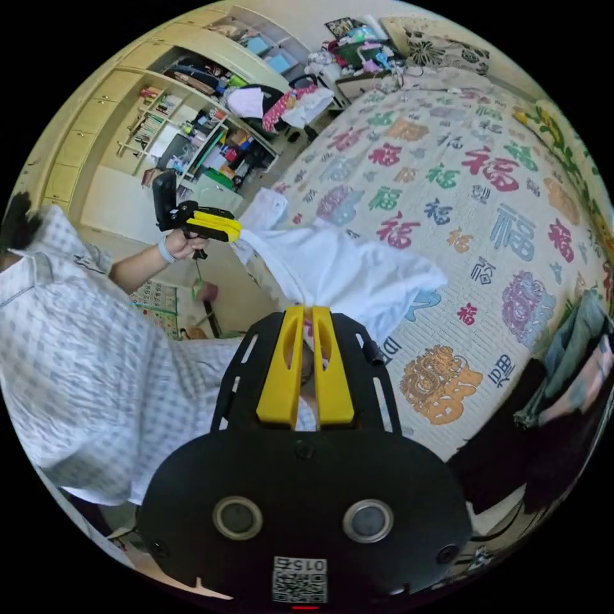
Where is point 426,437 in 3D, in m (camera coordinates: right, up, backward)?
(0.290, -0.303, -0.321)

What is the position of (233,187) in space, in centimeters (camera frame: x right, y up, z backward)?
(-108.4, 180.0, -211.5)

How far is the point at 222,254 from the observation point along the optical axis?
2.26 meters

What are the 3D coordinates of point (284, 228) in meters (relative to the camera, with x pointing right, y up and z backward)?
(-0.104, 0.368, -0.732)

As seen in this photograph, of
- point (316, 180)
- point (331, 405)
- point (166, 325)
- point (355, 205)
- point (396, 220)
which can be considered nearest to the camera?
point (331, 405)

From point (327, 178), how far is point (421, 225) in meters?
0.46

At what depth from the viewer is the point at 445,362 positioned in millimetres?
333

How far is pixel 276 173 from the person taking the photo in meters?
1.76

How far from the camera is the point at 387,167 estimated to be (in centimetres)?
48.1

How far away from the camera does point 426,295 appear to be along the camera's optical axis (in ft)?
1.25

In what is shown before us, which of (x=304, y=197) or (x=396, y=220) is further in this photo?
(x=304, y=197)

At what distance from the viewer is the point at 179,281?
6.756ft

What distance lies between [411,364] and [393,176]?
1.917ft

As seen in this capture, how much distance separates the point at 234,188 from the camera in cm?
216.7

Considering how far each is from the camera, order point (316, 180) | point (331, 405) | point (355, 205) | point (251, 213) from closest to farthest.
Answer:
1. point (331, 405)
2. point (355, 205)
3. point (316, 180)
4. point (251, 213)

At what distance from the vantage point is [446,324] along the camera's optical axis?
345 mm

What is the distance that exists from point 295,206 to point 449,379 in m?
0.83

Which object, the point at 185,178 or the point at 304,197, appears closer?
the point at 304,197

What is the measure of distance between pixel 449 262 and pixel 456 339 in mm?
186

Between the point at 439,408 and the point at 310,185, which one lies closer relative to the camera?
the point at 439,408

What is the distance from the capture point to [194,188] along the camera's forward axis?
1652mm

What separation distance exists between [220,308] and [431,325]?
83.17 inches

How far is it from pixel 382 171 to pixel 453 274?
17.36 inches
